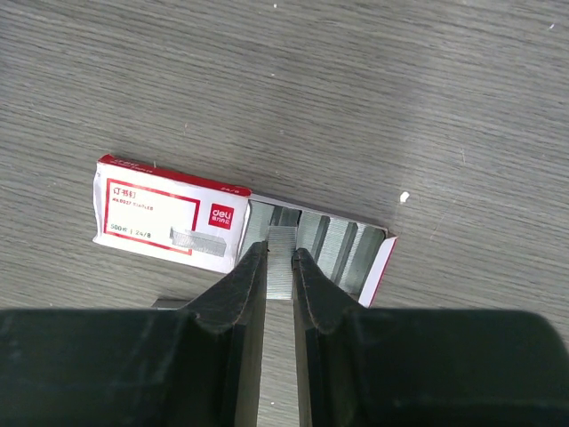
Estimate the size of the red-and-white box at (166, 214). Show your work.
True span ≈ 6.8 cm
Endpoints: (94, 196), (242, 233)
Span in the image = √((242 − 94)² + (233 − 196)²) = 153 px
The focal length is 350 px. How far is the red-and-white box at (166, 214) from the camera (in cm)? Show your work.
Depth = focal length × true span / span in the image = 350 × 6.8 / 153 = 15.6 cm
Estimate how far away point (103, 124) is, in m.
0.157
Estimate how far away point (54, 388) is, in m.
0.030
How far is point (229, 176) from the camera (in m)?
0.159
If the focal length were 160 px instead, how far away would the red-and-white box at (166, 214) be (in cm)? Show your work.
Depth = focal length × true span / span in the image = 160 × 6.8 / 153 = 7.1 cm
